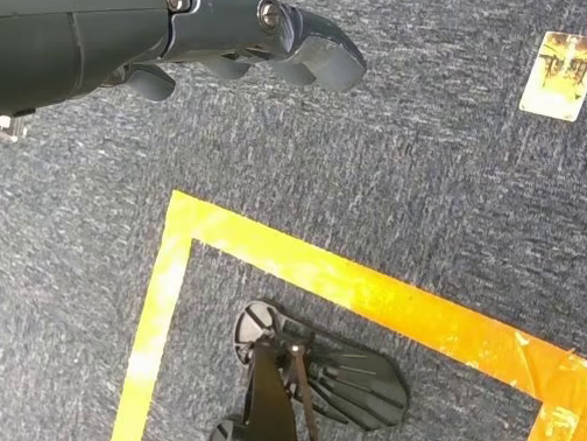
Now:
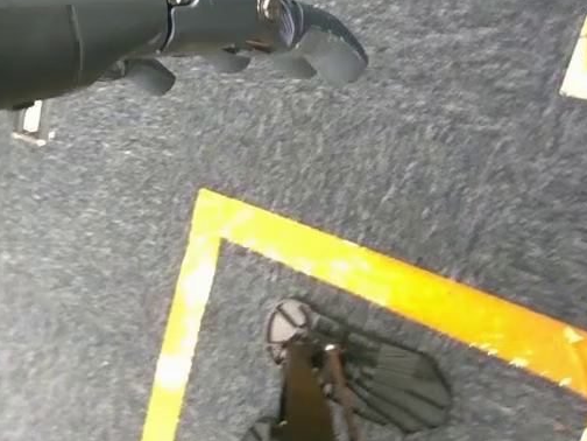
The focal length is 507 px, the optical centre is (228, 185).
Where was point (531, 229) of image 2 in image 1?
[487, 238]
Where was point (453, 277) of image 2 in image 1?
[414, 282]
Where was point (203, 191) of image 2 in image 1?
[175, 193]
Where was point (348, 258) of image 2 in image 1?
[315, 262]
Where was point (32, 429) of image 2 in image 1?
[1, 426]
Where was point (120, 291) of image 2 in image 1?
[92, 289]
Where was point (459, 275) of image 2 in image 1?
[419, 281]
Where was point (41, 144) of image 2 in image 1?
[14, 140]
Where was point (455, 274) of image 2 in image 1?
[416, 280]
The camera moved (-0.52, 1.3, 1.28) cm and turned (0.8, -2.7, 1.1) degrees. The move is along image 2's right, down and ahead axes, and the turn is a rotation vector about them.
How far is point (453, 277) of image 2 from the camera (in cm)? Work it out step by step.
Match in image 1: (414, 282)
Lens distortion: small
Without the rotation = (414, 282) rotated by (-0.8, 2.7, -1.1) degrees = (444, 287)
Shift in y = 287 - 277 = 10 px
Pixels from centre = 287 - 185 = 102 px
Depth = (focal length · move down - pixels from centre · move ahead) / shift = (507 · 1.3 - 102 · 1.28) / 10 = (659.1 - 130.56) / 10 = 528.54 / 10 = 52.9 cm
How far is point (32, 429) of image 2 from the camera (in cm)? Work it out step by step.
Match in image 1: (1, 426)
Lens distortion: small
Without the rotation = (1, 426) rotated by (-0.8, 2.7, -1.1) degrees = (32, 434)
Shift in y = 434 - 429 = 5 px, too small to triangulate
Depth ≈ 88.3 cm
